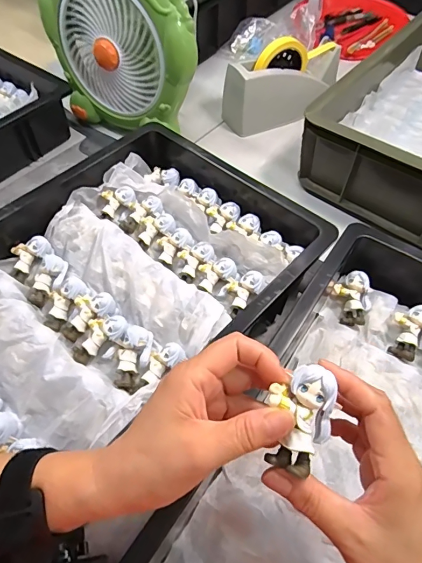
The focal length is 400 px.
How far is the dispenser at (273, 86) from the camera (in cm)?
66.7
